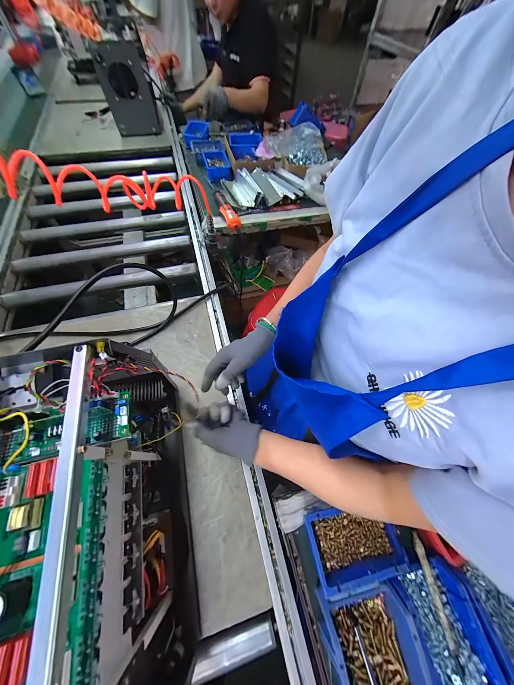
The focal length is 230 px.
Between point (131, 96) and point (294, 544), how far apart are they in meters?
1.869

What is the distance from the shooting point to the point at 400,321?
0.581ft

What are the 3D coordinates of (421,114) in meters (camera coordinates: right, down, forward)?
(0.117, -0.162, 0.162)

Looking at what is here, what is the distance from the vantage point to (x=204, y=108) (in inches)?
40.42

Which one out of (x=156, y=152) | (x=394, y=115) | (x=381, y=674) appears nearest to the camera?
(x=394, y=115)

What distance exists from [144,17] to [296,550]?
2623 millimetres

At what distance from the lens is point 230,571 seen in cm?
41.4

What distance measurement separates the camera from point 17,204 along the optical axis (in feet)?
3.023

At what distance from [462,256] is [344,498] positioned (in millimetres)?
305

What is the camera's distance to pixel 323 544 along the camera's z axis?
39.5 cm

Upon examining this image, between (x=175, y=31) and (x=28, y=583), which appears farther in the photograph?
(x=175, y=31)

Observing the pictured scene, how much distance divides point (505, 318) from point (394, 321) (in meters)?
0.062

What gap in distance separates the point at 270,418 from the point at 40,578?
1.481 feet

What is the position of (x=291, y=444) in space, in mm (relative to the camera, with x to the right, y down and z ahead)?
(55, 163, 363)

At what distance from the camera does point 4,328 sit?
72.1 centimetres

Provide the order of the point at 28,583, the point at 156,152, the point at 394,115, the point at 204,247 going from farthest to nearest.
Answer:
1. the point at 156,152
2. the point at 204,247
3. the point at 28,583
4. the point at 394,115

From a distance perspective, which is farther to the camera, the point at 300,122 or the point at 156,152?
the point at 156,152

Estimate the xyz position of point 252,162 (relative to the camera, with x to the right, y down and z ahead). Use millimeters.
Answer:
(-17, -750, 948)

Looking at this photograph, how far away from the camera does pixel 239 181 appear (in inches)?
36.88

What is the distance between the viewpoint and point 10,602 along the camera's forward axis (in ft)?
0.674

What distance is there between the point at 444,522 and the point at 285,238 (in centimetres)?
126.6

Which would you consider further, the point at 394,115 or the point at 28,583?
the point at 28,583

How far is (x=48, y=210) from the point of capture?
0.916m
